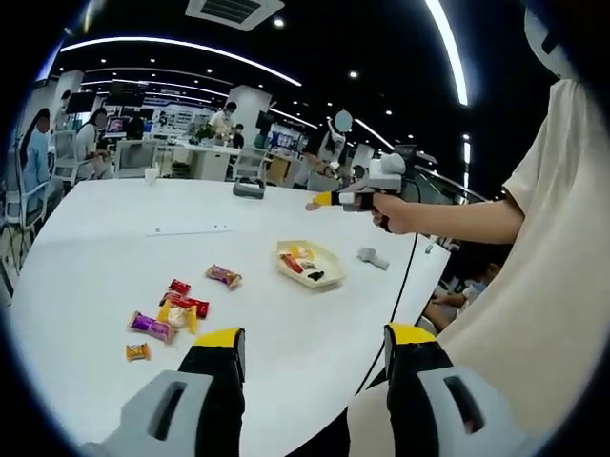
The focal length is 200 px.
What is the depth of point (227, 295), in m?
0.37
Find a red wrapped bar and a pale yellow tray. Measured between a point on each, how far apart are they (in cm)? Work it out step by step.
Red wrapped bar: at (294, 265), depth ≈ 53.5 cm
Pale yellow tray: at (324, 255), depth ≈ 64.0 cm
Difference across the image ≈ 8.9 cm
Depth difference = 64.0 - 53.5 = 10.5 cm
Total distance = sqrt(difference across the image^2 + depth difference^2) = sqrt(8.9^2 + 10.5^2) = 13.8 cm
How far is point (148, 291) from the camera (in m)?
0.28
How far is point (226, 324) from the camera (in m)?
0.31
